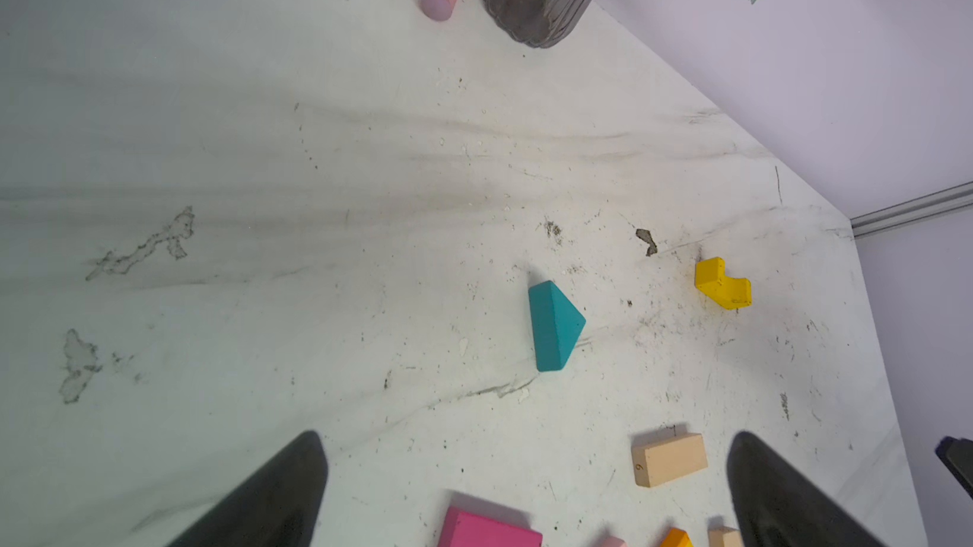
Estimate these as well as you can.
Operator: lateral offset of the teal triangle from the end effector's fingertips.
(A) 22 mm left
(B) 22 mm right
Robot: B
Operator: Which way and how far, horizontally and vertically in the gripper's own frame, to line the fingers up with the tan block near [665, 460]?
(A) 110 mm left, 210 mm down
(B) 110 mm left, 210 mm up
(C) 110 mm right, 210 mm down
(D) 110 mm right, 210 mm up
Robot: C
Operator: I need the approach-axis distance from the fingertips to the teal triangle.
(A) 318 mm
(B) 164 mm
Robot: B
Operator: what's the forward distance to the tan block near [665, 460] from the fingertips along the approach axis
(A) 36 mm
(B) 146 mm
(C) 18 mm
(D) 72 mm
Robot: B
